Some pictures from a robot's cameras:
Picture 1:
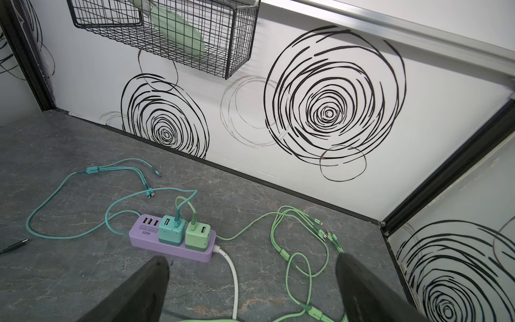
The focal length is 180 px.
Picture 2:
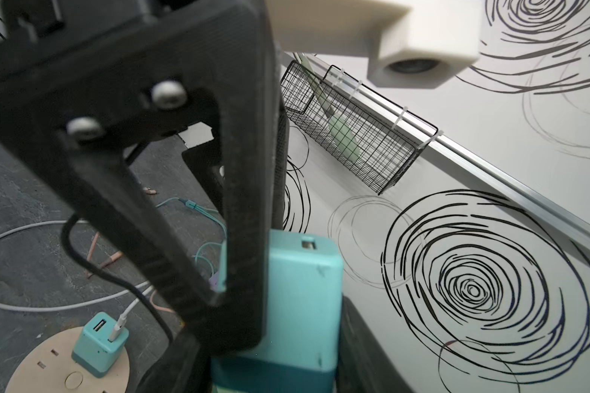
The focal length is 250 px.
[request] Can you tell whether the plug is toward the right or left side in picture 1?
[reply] Left
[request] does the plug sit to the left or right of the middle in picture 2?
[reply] Left
